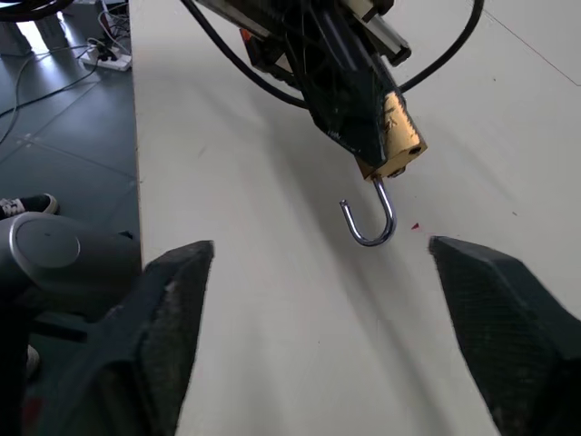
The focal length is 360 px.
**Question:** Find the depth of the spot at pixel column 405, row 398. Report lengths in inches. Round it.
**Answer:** It's 7 inches away.

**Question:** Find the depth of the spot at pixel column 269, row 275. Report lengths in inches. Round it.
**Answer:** It's 8 inches away.

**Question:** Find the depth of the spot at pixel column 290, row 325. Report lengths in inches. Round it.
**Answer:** It's 7 inches away.

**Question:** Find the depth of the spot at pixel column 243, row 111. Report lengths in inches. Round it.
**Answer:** It's 11 inches away.

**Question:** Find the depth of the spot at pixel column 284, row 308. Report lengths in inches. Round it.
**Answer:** It's 8 inches away.

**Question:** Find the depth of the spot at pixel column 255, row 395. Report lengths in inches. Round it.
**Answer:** It's 6 inches away.

